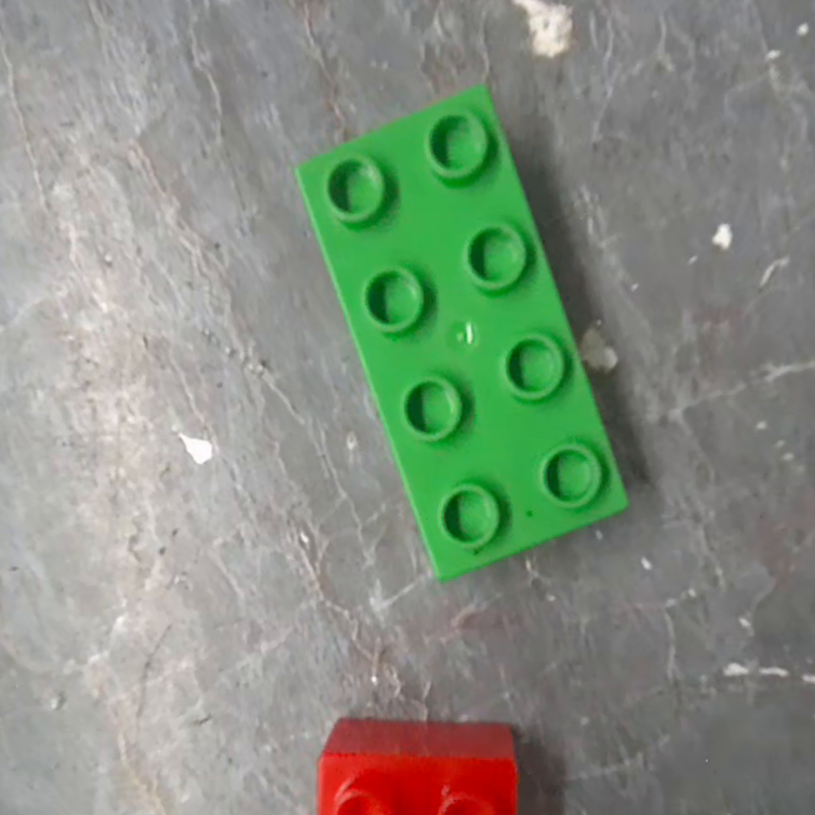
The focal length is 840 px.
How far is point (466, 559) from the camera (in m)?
0.130
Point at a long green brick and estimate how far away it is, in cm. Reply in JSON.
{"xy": [416, 203], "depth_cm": 12.7}
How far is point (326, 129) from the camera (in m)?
0.146
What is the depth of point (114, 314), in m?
0.150
